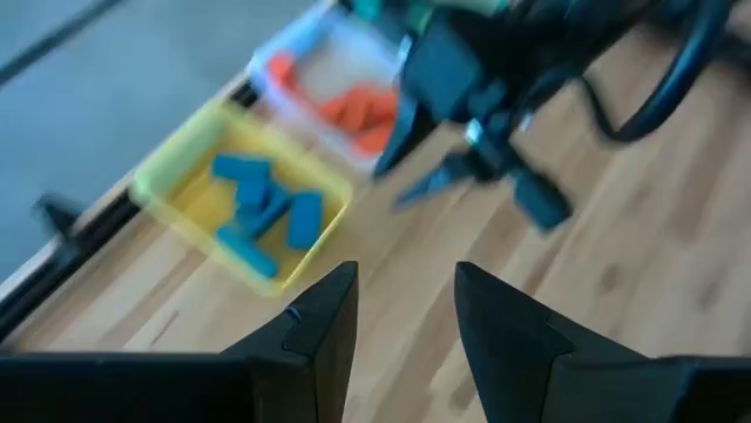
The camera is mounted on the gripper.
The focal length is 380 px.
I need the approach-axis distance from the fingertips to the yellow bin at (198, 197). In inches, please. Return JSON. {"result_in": 11.9}
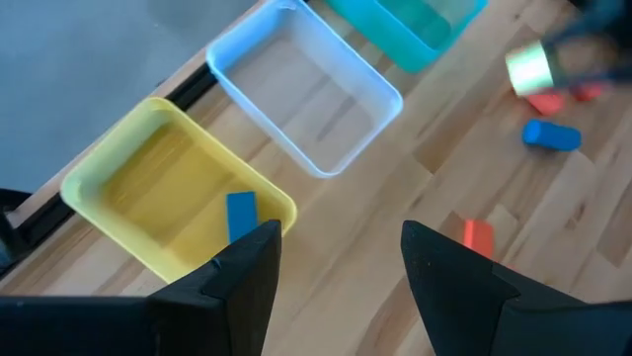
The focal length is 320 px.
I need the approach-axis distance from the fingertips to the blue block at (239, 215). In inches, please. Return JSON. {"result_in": 7.9}
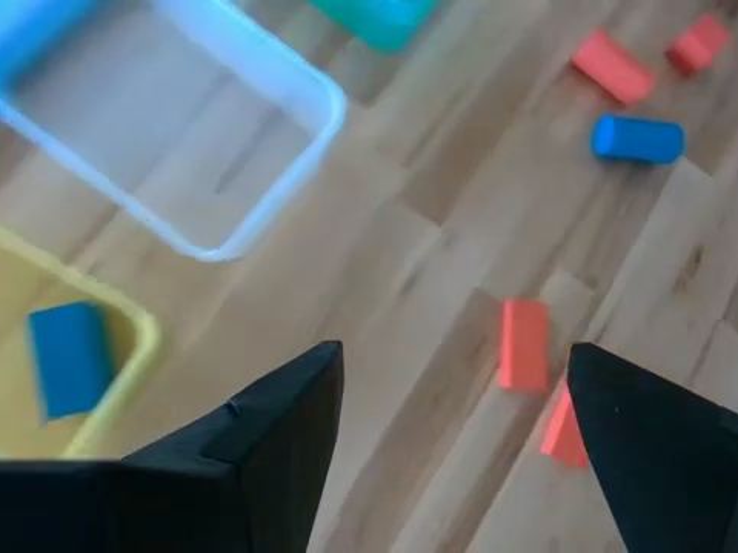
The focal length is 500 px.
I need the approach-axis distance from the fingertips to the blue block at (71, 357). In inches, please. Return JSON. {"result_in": 5.6}
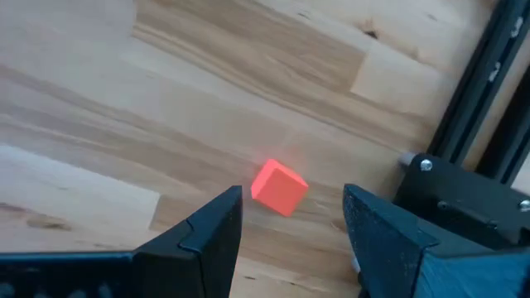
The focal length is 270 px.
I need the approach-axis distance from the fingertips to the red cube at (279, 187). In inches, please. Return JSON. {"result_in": 2.9}
